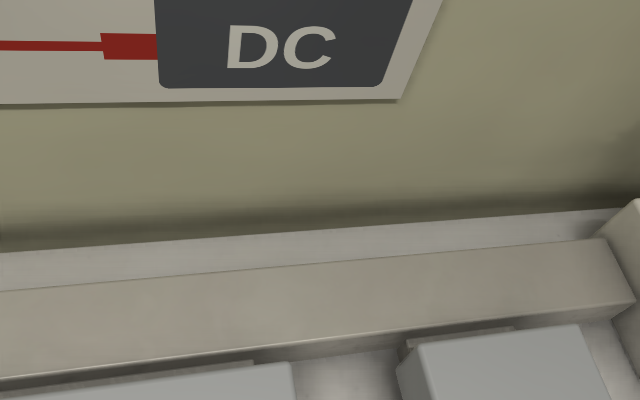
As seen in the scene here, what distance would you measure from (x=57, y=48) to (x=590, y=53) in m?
0.33

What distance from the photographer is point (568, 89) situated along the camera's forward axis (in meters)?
0.42

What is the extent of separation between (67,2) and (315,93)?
151 millimetres

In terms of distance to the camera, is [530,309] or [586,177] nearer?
[530,309]

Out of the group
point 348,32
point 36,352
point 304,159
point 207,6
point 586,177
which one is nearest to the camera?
point 207,6

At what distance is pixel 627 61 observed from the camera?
15.97 inches

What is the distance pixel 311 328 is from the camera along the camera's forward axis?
39.1 centimetres

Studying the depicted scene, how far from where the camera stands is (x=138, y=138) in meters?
0.38

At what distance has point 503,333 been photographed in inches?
14.78

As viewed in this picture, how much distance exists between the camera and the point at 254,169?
430mm

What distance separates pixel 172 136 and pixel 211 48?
0.274 feet

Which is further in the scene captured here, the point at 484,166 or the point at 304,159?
the point at 484,166

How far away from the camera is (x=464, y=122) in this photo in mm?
430

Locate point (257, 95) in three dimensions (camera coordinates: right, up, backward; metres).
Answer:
(-0.039, 0.065, -0.358)

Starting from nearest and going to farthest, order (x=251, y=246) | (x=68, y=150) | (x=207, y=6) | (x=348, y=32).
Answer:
(x=207, y=6) → (x=348, y=32) → (x=68, y=150) → (x=251, y=246)

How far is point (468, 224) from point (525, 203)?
8.4cm

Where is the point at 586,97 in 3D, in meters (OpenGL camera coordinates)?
(0.201, 0.077, -0.433)

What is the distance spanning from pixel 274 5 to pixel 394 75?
98 mm

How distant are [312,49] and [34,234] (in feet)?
0.89

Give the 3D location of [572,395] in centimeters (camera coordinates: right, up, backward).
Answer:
(15.8, -12.2, -35.9)

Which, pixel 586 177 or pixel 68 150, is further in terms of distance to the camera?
pixel 586 177

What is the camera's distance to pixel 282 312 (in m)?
0.39

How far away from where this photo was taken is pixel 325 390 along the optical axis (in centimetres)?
41.0
